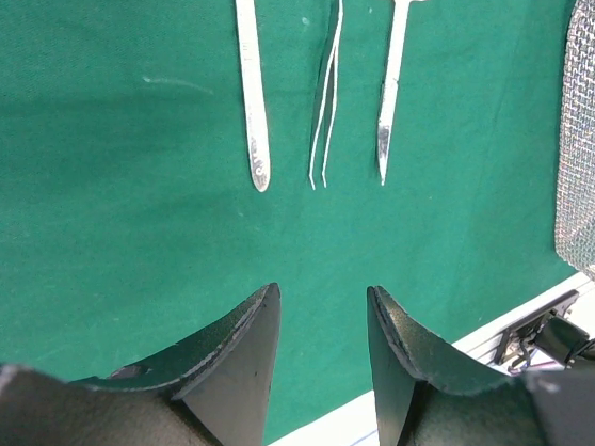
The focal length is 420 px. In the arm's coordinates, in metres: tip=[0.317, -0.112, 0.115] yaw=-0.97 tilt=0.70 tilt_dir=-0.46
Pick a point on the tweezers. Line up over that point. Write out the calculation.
Tweezers: pixel (325, 101)
Where the gripper would land: (218, 194)
Gap right in the image ≈ 0.067 m
Gap up in the image ≈ 0.039 m
Image right, in the arm's axes = (cos(yaw), sin(yaw)) = (cos(-0.97), sin(-0.97)) = (0.565, -0.825)
Image up, in the arm's axes = (-sin(yaw), cos(yaw)) = (0.825, 0.565)
Move = gap right × image right + gap up × image up = 0.067 × (0.565, -0.825) + 0.039 × (0.825, 0.565) = (0.070, -0.033) m
Target = tip + move = (0.317, -0.112) + (0.070, -0.033) = (0.387, -0.145) m
Distance to move = √(0.070² + (-0.033)²) = 0.077 m
Lined up before moving (within 0.02 m)? 0.077 ≥ 0.02, so no
